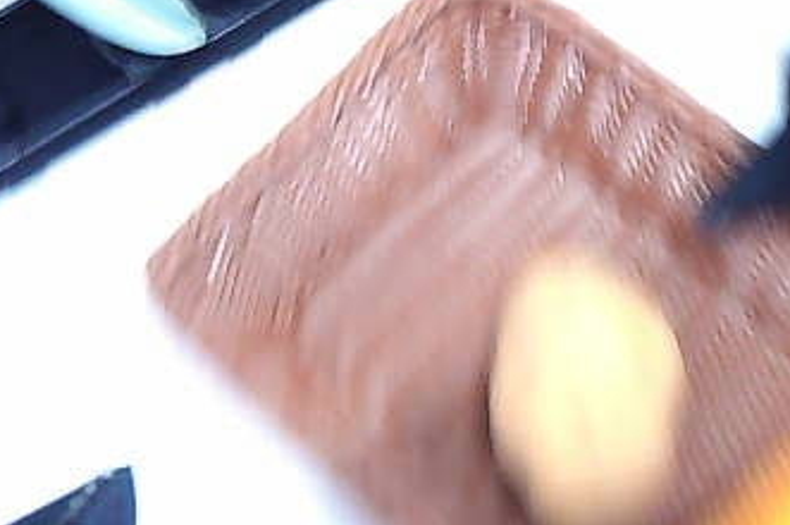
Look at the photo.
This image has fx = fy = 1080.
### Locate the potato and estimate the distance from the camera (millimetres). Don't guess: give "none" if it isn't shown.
585,385, 412 mm

